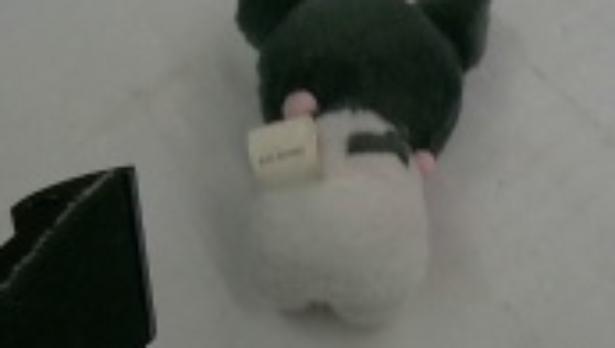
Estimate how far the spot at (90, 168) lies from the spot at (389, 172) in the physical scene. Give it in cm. 12.1 cm.
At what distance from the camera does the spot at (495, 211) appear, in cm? 24.2 cm.
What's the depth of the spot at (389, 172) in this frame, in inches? 7.7 in.
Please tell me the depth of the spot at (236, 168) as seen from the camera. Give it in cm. 26.5 cm.
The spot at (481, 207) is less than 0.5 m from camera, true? Yep.
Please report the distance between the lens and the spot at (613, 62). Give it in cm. 27.1 cm.
